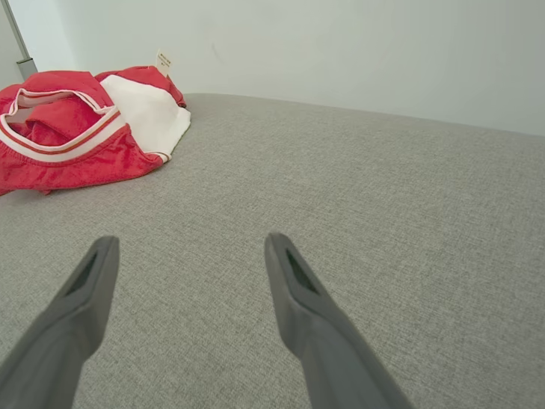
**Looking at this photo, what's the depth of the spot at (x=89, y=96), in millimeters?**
roughly 354 mm

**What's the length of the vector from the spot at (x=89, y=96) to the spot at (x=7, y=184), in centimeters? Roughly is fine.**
roughly 12 cm

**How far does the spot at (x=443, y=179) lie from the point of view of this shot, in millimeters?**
roughly 267 mm

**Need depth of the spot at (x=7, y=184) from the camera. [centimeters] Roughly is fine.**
roughly 30 cm

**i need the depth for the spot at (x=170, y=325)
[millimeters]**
roughly 189 mm

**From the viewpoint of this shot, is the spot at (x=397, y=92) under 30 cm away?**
no

